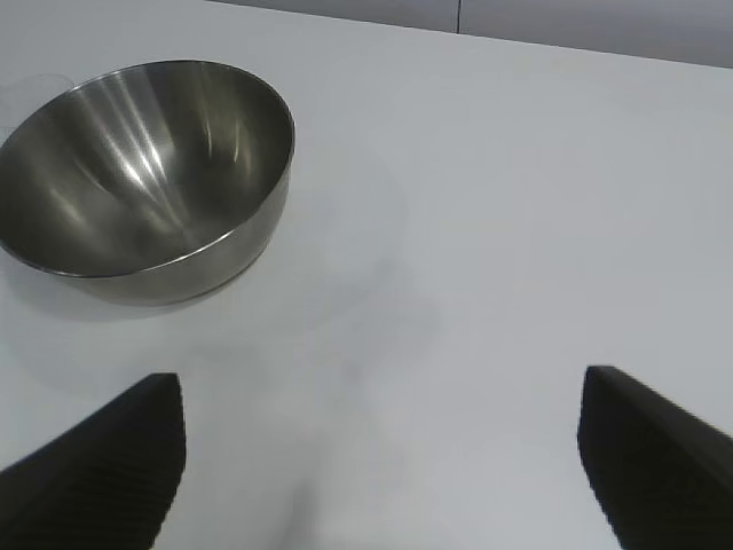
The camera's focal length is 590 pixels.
**From the camera, how far is the spot at (481, 283) (centimetres)? Number only.**
44

**From the camera, how far is the spot at (370, 346) (centimetres)? Number only.**
41

**From the camera, how far is the spot at (606, 299) (centimetres)? Number only.**
43

**From the camera, how far is the spot at (612, 346) (centimetres)? Number only.**
40

**From the camera, how far is the spot at (150, 345) (centimetres)? Number only.**
41

**From the camera, how far is the spot at (657, 369) (centimetres)? Number only.**
39

**Please estimate how far the spot at (612, 346) lies from the spot at (481, 283). Answer in centimetres. Number only.**
10

**i need the depth for the spot at (337, 471)
Answer in centimetres. Number only.**
35

